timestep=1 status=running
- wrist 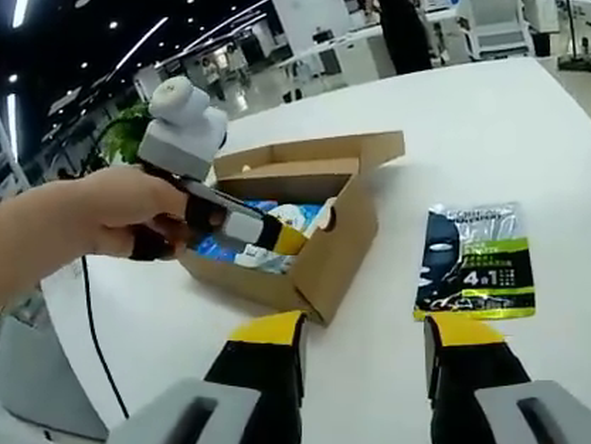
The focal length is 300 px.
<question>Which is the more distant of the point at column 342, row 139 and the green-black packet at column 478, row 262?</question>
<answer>the point at column 342, row 139</answer>
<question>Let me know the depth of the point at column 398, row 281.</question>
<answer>about 304 mm</answer>
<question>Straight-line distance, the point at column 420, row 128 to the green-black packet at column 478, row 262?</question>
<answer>about 369 mm</answer>
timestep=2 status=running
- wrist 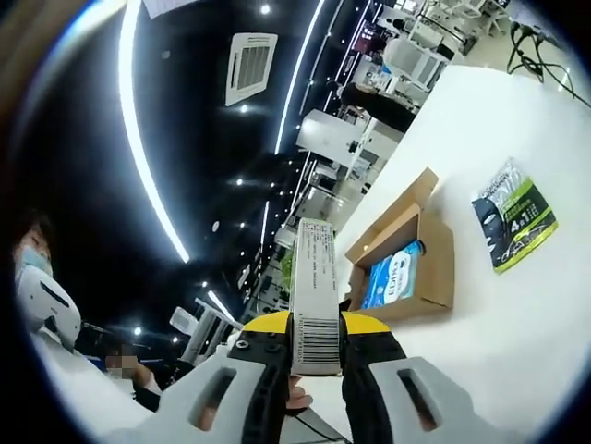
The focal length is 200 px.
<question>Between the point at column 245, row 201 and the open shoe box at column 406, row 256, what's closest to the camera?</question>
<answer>the open shoe box at column 406, row 256</answer>
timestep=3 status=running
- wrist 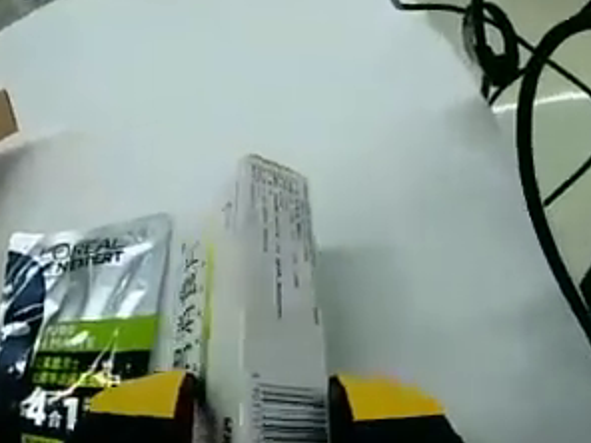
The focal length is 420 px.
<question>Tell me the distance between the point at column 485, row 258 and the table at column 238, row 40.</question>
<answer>about 271 mm</answer>
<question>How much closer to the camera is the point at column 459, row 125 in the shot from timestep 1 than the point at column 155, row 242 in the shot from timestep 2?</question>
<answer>1621 mm</answer>
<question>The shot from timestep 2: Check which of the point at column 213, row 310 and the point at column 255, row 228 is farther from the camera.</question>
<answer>the point at column 255, row 228</answer>
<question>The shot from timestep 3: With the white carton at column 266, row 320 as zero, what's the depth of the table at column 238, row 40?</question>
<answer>about 220 mm</answer>
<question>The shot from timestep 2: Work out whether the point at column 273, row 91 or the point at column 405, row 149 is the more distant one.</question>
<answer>the point at column 273, row 91</answer>
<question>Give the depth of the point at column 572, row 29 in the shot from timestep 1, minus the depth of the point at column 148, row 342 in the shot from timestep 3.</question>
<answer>1378 mm</answer>
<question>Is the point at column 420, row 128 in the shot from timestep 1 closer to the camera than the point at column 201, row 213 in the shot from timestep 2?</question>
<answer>yes</answer>
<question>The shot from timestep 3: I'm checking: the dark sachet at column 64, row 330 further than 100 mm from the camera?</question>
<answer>yes</answer>
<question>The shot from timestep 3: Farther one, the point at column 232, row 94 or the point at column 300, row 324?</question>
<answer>the point at column 232, row 94</answer>
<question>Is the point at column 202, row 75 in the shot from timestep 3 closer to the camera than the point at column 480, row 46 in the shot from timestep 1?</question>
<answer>yes</answer>
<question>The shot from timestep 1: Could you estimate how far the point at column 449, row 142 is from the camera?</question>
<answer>about 456 mm</answer>
